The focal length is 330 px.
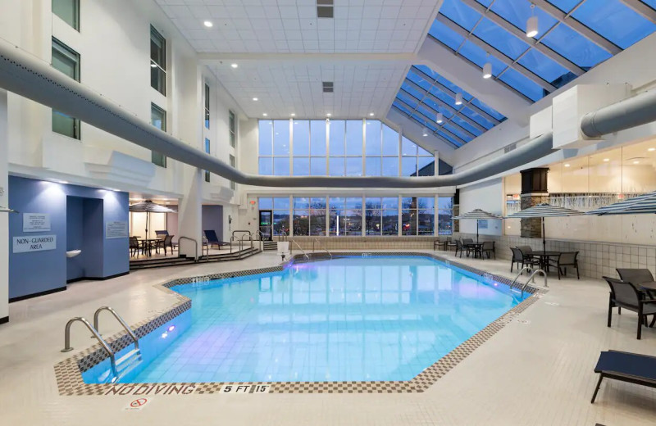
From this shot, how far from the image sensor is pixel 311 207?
58.2 feet

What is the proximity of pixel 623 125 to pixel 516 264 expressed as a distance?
6498 mm

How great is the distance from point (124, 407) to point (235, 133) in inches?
595

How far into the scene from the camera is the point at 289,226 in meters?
17.7

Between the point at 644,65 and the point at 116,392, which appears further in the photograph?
the point at 644,65

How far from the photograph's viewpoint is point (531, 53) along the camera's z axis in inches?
329

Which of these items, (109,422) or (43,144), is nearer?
(109,422)

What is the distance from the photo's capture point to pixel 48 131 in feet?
18.0

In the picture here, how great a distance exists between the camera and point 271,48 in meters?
10.2

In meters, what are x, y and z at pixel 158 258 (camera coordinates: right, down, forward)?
(-5.23, 1.41, 10.26)

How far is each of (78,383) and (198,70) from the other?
10072mm

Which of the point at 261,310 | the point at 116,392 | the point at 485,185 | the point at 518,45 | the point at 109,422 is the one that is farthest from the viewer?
the point at 485,185

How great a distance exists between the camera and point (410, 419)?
2410 mm

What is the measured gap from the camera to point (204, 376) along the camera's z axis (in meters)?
3.68

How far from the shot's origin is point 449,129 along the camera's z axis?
50.1ft

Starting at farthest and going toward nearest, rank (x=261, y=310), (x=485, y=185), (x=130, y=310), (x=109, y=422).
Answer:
1. (x=485, y=185)
2. (x=261, y=310)
3. (x=130, y=310)
4. (x=109, y=422)

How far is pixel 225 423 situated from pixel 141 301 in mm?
4134

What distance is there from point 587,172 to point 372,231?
9948 mm

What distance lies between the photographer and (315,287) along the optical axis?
8.44 m

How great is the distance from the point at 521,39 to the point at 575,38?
3.52ft

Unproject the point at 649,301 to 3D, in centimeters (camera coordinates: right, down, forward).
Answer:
(386, 107, 399)

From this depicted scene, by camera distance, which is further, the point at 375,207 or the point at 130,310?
the point at 375,207

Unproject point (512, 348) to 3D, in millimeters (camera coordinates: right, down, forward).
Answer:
(2103, 1543, 3777)
